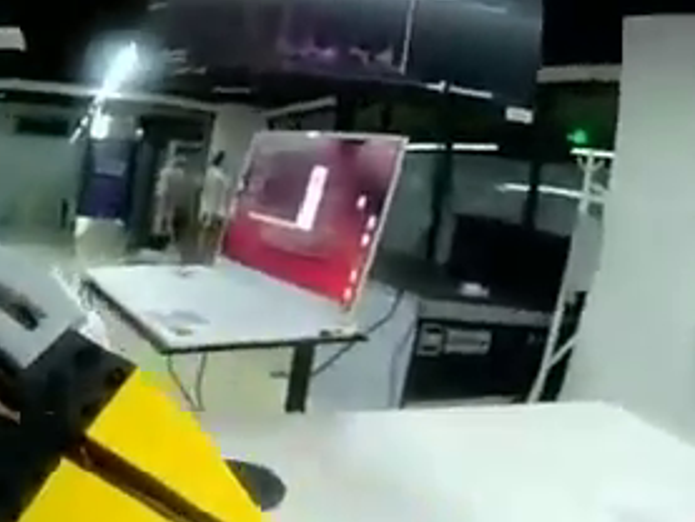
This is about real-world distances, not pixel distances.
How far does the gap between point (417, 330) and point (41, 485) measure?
2.265 metres

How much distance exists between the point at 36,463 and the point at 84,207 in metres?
4.916

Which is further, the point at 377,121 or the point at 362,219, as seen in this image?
the point at 377,121

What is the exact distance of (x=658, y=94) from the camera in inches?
93.51

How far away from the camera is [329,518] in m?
0.440

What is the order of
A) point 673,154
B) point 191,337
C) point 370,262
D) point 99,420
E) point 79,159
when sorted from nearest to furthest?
point 99,420
point 191,337
point 370,262
point 673,154
point 79,159

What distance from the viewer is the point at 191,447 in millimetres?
96

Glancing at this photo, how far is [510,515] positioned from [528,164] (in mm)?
3726

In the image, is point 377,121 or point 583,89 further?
point 377,121

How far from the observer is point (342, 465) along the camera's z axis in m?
0.554

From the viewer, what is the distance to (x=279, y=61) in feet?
2.285

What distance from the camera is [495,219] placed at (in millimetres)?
4047

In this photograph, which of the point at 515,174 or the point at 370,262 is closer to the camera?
the point at 370,262

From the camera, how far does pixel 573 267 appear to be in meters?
2.415

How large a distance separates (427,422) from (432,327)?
162.3 cm

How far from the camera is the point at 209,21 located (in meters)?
0.726

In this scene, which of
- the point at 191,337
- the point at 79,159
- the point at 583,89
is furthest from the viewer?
the point at 79,159

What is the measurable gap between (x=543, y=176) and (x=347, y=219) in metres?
3.445

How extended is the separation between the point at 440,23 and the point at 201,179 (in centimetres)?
449.0

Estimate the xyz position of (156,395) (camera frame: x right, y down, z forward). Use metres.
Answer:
(-0.039, 0.027, 0.102)

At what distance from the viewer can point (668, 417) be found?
2211 mm

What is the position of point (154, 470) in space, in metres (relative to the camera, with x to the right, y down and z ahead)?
(-0.036, 0.039, 0.090)

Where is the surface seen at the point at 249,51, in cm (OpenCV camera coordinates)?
(-12.8, -30.4, 71.1)
